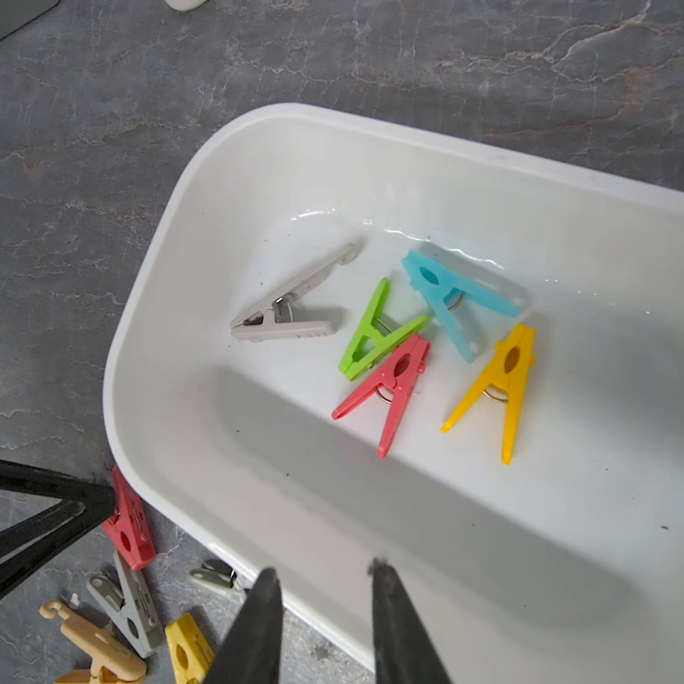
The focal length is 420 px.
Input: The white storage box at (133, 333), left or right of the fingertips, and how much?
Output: That's 8.3 cm to the left.
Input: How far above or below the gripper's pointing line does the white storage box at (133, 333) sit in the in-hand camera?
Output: Nudge it 1.5 cm up.
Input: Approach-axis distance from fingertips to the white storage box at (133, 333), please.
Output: Looks like 10.7 cm.
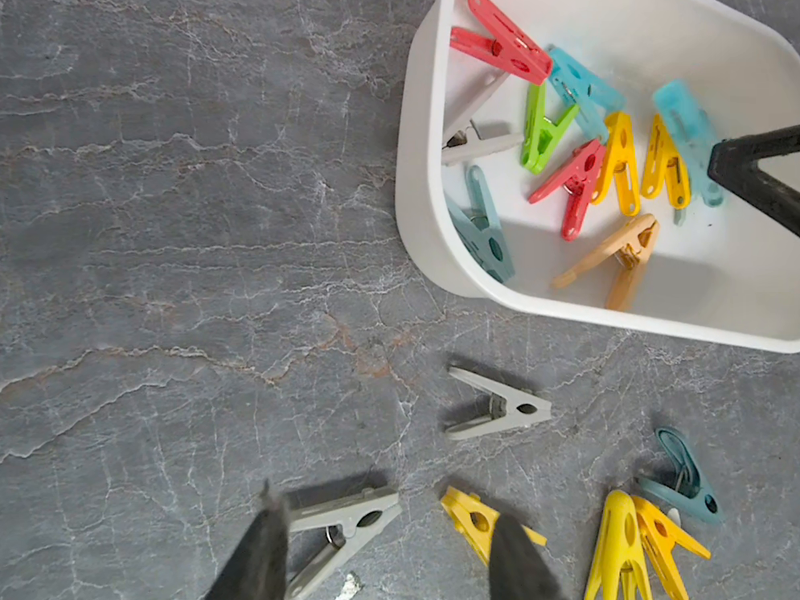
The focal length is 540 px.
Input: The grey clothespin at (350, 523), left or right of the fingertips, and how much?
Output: That's 1.3 cm to the left.
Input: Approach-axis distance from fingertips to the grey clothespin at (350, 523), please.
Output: Looks like 8.3 cm.
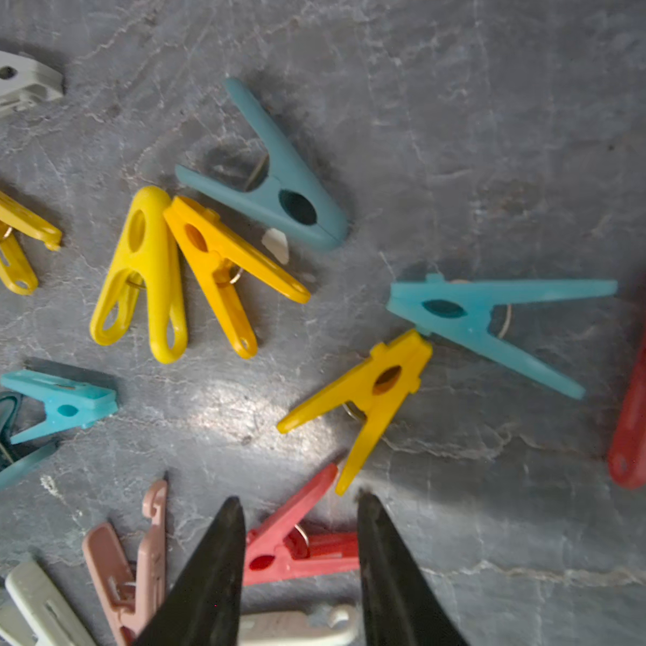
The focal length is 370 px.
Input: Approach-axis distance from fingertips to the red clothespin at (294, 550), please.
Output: Looks like 1.7 cm.
